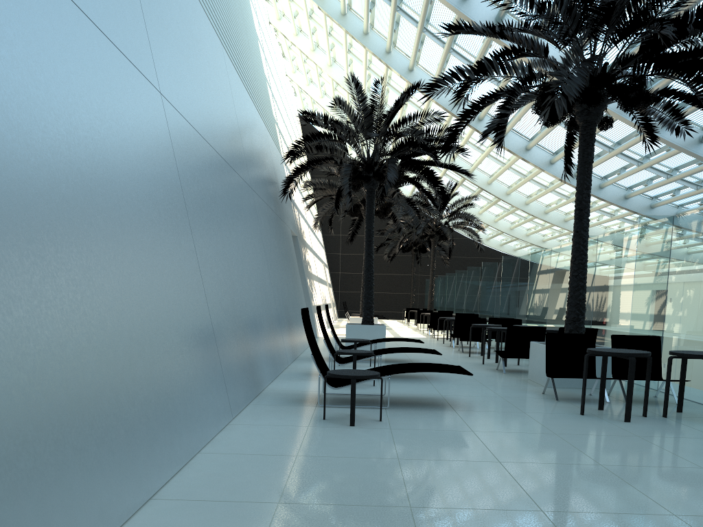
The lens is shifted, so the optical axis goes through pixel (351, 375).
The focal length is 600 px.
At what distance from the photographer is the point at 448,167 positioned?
581 inches

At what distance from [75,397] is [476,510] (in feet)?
7.83

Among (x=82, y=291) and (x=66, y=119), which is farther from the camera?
(x=66, y=119)

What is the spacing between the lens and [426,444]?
5352 mm

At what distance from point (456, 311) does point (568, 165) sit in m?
14.8

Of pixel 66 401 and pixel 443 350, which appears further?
pixel 443 350

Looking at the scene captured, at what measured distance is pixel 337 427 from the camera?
5.99 meters

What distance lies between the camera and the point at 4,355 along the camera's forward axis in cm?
252

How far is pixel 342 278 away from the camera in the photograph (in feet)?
130

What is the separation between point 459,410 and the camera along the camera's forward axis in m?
7.14

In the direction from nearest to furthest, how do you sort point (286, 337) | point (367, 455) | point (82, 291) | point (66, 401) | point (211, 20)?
point (66, 401), point (82, 291), point (367, 455), point (211, 20), point (286, 337)

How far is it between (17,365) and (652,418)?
658 centimetres

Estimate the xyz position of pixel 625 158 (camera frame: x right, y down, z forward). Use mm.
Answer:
(8088, -6408, 17695)

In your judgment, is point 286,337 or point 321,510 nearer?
point 321,510

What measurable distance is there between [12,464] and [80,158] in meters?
2.11

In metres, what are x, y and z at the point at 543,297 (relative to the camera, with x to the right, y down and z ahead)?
(4.72, -1.90, 14.72)

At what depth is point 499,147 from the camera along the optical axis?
331 inches

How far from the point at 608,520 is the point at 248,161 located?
9.48 metres

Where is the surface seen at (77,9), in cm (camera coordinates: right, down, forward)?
(-187, -248, 407)

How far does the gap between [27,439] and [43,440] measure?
0.12 metres

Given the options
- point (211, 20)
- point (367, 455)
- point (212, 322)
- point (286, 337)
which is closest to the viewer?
point (367, 455)

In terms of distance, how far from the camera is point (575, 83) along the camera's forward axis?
769cm

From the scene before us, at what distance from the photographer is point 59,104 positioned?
11.5ft
